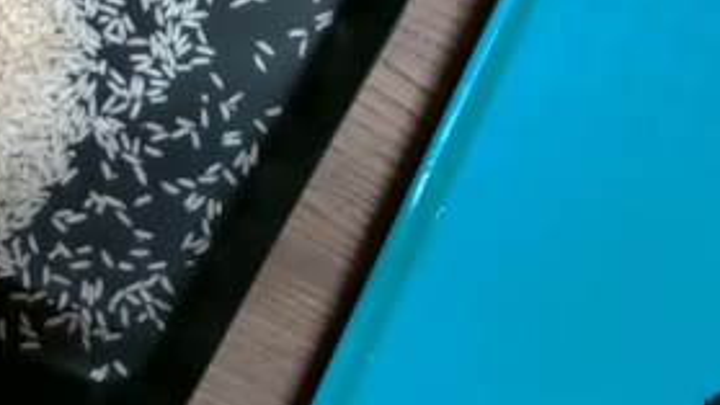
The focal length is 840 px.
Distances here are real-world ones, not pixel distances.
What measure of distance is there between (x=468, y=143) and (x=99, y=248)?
126mm

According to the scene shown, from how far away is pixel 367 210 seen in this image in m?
0.287

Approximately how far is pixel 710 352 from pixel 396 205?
133 millimetres

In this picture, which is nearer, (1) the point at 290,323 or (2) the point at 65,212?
(2) the point at 65,212

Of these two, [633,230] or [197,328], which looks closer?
[197,328]

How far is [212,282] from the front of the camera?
0.895 ft

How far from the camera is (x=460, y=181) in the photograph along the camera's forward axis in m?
0.289

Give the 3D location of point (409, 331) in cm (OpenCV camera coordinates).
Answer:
(1.6, 4.4, 29.6)

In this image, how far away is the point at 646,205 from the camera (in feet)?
1.001

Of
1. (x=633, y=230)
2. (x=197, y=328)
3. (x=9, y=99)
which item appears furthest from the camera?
(x=633, y=230)

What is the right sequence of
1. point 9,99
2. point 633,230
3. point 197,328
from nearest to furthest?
point 9,99 < point 197,328 < point 633,230

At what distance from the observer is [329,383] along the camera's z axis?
28.7 cm

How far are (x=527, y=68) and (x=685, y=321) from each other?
11.2cm

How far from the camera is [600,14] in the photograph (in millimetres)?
286

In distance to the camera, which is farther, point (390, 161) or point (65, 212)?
point (390, 161)

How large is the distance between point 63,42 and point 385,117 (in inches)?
4.20

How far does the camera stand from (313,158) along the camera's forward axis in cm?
26.1

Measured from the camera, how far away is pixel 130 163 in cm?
26.2

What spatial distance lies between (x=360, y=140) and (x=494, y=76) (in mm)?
50

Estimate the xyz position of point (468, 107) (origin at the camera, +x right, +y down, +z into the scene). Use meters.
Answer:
(0.035, -0.032, 0.279)

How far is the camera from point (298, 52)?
267 millimetres

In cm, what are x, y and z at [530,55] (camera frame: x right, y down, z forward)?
(5.7, -5.0, 28.4)

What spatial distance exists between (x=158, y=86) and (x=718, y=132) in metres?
0.196
